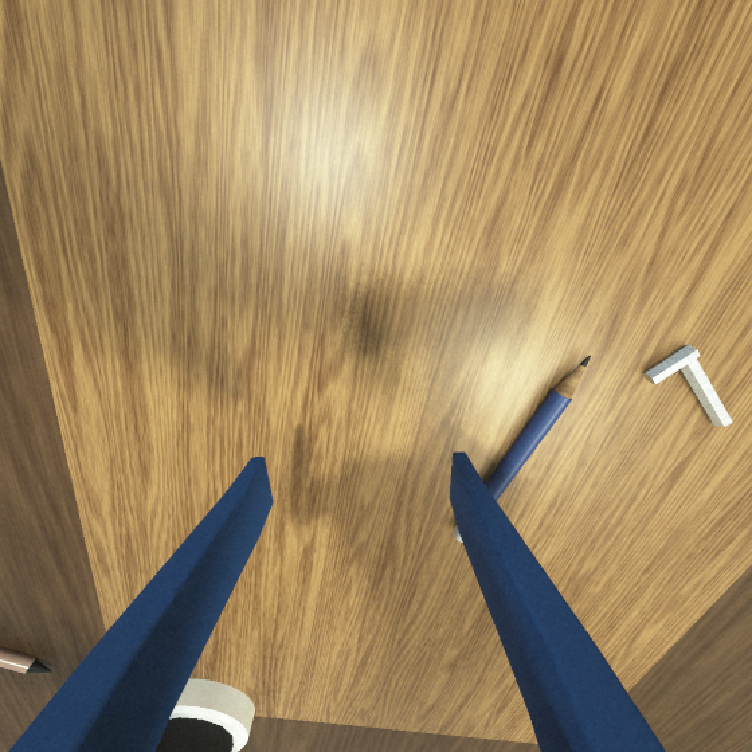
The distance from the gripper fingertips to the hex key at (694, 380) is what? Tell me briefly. The hex key at (694, 380) lies roughly 0.166 m from the fingertips.
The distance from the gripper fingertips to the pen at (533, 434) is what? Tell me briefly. The pen at (533, 434) lies roughly 0.094 m from the fingertips.
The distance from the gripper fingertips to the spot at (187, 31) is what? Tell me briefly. The spot at (187, 31) lies roughly 0.169 m from the fingertips.
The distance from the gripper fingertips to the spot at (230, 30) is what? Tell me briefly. The spot at (230, 30) lies roughly 0.165 m from the fingertips.
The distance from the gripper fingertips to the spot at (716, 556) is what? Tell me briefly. The spot at (716, 556) lies roughly 0.256 m from the fingertips.
